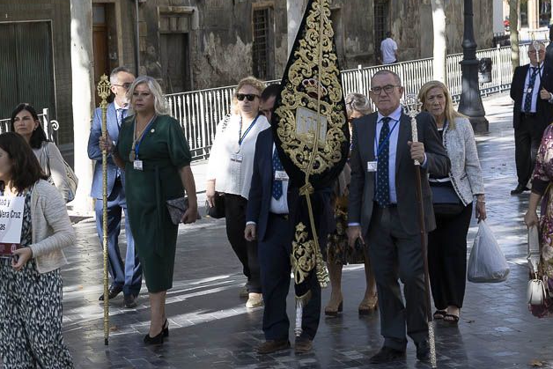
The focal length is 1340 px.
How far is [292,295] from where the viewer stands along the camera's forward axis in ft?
35.4

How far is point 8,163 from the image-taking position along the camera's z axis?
7125 mm

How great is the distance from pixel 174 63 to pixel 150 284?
22.3 metres

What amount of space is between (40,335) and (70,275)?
16.2 feet

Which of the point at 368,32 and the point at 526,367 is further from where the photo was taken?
the point at 368,32

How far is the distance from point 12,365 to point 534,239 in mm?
3295

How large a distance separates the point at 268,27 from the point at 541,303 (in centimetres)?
2738

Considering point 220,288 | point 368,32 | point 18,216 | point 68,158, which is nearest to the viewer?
point 18,216

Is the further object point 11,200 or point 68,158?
point 68,158

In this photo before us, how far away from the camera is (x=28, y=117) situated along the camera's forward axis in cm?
996

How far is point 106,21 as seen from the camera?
28.3 m

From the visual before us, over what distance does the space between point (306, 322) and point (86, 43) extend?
25.9ft

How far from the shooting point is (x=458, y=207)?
923 cm

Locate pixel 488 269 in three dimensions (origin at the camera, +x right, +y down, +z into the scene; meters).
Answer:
(1.41, 0.57, 8.96)

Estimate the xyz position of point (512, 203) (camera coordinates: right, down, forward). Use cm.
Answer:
(261, 21, 1486)

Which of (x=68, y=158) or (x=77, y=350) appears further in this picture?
(x=68, y=158)

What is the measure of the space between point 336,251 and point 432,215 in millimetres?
1487

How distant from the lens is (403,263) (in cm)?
839

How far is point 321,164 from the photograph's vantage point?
8.90 metres

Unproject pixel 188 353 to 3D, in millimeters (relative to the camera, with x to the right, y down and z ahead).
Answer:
(-592, 1142, 9067)

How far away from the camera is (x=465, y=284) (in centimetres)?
996

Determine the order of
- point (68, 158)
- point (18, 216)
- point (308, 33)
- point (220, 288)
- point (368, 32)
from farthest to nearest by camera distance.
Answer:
point (368, 32)
point (68, 158)
point (220, 288)
point (308, 33)
point (18, 216)

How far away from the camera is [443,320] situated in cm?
952
